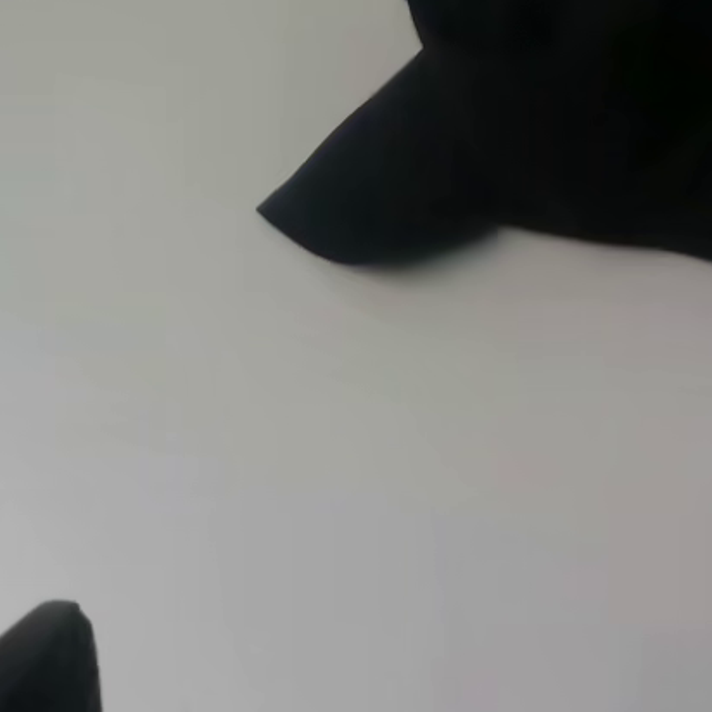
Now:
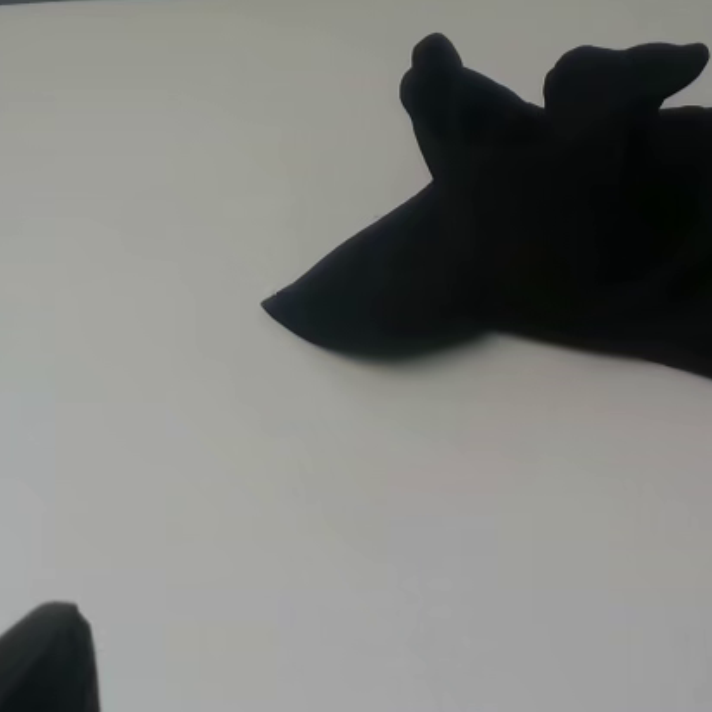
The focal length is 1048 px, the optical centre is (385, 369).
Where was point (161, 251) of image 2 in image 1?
[140, 146]
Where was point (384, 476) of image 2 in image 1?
[395, 401]
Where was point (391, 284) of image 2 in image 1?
[391, 180]
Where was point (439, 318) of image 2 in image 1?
[444, 216]
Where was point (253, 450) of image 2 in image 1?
[259, 380]
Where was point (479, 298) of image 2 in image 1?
[486, 190]
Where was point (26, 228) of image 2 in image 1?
out of view
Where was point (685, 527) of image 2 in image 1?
[701, 440]
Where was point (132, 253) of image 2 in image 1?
[109, 150]
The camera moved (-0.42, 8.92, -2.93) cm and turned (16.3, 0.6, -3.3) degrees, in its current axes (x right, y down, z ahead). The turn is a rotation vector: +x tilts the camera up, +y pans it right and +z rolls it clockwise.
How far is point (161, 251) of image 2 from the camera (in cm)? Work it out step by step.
In image 1: (140, 146)
Lens distortion: small
With the camera's turn undone = (140, 146) rotated by (-16.3, -0.6, 3.3) degrees = (138, 433)
Shift in y = 433 - 251 = 182 px
Pixels from centre = 433 - 369 = 64 px
Depth = (focal length * move down - pixels from centre * move ahead) / shift = (1048 * 8.92 - 64 * (-2.93)) / 182 = (9348.16 - (-187.52)) / 182 = 9535.68 / 182 = 52.4 cm
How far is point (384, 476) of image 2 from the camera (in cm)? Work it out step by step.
In image 1: (395, 401)
Lens distortion: small
With the camera's turn undone = (395, 401) rotated by (-16.3, -0.6, 3.3) degrees = (373, 711)
Shift in y = 711 - 476 = 235 px
Pixels from centre = 711 - 369 = 342 px
Depth = (focal length * move down - pixels from centre * move ahead) / shift = (1048 * 8.92 - 342 * (-2.93)) / 235 = (9348.16 - (-1002.06)) / 235 = 10350.22 / 235 = 44.0 cm
